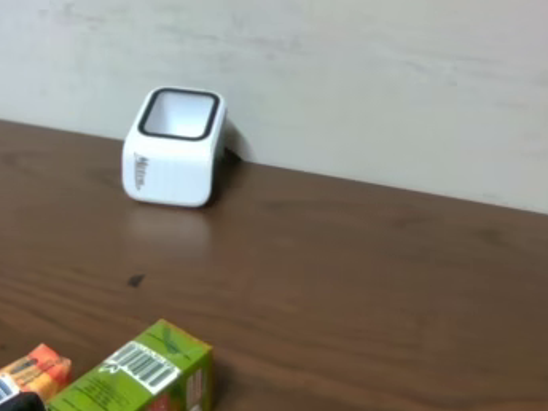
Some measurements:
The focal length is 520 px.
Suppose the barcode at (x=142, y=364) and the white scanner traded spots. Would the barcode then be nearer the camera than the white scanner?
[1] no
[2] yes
1
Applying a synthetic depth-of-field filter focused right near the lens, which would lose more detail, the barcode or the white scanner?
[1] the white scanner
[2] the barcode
1
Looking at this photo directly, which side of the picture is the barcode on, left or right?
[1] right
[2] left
2
